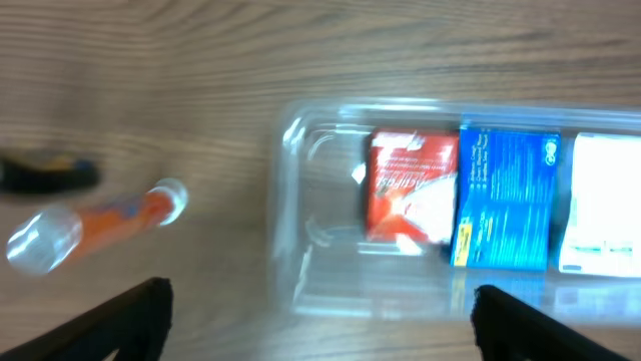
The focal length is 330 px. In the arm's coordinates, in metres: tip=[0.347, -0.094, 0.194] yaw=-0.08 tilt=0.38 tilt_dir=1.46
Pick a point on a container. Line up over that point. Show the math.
Container: pixel (291, 217)
Where the gripper would land: (318, 202)
Gap right in the picture ≈ -0.024 m
Gap up in the picture ≈ -0.013 m
Picture right, in the arm's axes = (cos(yaw), sin(yaw)) = (cos(-0.08), sin(-0.08)) = (0.997, -0.080)
Picture up, in the arm's axes = (-sin(yaw), cos(yaw)) = (0.080, 0.997)
Move = gap right × picture right + gap up × picture up = -0.024 × (0.997, -0.080) + (-0.013) × (0.080, 0.997) = (-0.025, -0.011) m
Target = tip + move = (0.347, -0.094) + (-0.025, -0.011) = (0.322, -0.105) m
Distance to move = √((-0.025)² + (-0.011)²) = 0.027 m
Lined up before moving (within 0.02 m)? 0.027 ≥ 0.02, so no
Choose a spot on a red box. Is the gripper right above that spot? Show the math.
Red box: pixel (410, 191)
Where the gripper would land: (318, 202)
Gap right in the picture ≈ 0.073 m
Gap up in the picture ≈ 0.015 m
Picture right, in the arm's axes = (cos(yaw), sin(yaw)) = (cos(-0.08), sin(-0.08)) = (0.997, -0.080)
Picture up, in the arm's axes = (-sin(yaw), cos(yaw)) = (0.080, 0.997)
Move = gap right × picture right + gap up × picture up = 0.073 × (0.997, -0.080) + 0.015 × (0.080, 0.997) = (0.074, 0.009) m
Target = tip + move = (0.347, -0.094) + (0.074, 0.009) = (0.421, -0.085) m
Distance to move = √(0.074² + 0.009²) = 0.075 m
Lined up (within 0.02 m)? 0.075 ≥ 0.02, so no
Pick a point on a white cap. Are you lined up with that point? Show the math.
White cap: pixel (45, 241)
Where the gripper would land: (318, 202)
Gap right in the picture ≈ -0.136 m
Gap up in the picture ≈ -0.002 m
Picture right, in the arm's axes = (cos(yaw), sin(yaw)) = (cos(-0.08), sin(-0.08)) = (0.997, -0.080)
Picture up, in the arm's axes = (-sin(yaw), cos(yaw)) = (0.080, 0.997)
Move = gap right × picture right + gap up × picture up = -0.136 × (0.997, -0.080) + (-0.002) × (0.080, 0.997) = (-0.136, 0.009) m
Target = tip + move = (0.347, -0.094) + (-0.136, 0.009) = (0.211, -0.085) m
Distance to move = √((-0.136)² + 0.009²) = 0.136 m
Lined up (within 0.02 m)? 0.136 ≥ 0.02, so no
